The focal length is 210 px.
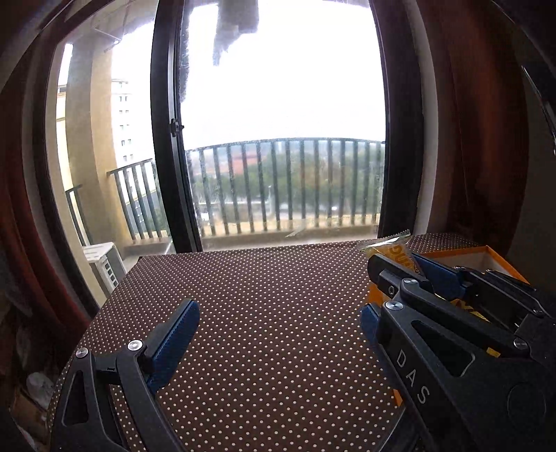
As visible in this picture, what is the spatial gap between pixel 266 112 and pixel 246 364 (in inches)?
25.34

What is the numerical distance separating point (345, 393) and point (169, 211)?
2.170 ft

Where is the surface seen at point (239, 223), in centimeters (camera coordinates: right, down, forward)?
(-14.5, -6.6, 75.2)

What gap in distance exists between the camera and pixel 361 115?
580 mm

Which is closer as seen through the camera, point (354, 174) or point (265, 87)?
point (265, 87)

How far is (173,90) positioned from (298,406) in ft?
2.609

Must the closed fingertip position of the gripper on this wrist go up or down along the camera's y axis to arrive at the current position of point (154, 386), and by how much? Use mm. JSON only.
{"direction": "down", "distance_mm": 21}

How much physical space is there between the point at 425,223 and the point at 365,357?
0.572 metres

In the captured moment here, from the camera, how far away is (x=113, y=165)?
5.316 feet

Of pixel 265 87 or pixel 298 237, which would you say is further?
pixel 298 237

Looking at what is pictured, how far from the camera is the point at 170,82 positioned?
441mm

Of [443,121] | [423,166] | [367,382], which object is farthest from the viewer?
[423,166]

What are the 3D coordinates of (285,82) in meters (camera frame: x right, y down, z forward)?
(0.016, -0.484, 0.521)

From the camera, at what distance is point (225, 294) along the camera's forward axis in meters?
0.407

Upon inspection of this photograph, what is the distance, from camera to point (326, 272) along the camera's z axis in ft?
1.497

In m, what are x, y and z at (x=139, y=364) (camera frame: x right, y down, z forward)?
(-0.054, 0.047, 0.058)

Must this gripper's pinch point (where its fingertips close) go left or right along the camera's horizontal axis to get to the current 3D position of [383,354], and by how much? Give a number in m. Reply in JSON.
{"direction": "right", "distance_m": 0.039}

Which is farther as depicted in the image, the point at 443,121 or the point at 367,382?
the point at 443,121

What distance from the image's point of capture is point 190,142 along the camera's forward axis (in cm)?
58.9

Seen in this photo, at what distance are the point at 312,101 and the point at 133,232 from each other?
7.777ft

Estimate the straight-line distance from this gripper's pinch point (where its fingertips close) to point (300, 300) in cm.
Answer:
26.8

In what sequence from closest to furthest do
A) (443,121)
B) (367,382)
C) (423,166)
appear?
(367,382), (443,121), (423,166)

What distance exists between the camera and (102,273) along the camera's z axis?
3.494 ft

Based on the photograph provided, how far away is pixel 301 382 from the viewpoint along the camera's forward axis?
23.6cm

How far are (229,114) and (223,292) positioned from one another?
51.5cm

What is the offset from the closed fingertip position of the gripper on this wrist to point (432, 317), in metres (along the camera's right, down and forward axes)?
(0.060, -0.005, -0.066)

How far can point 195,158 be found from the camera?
617 mm
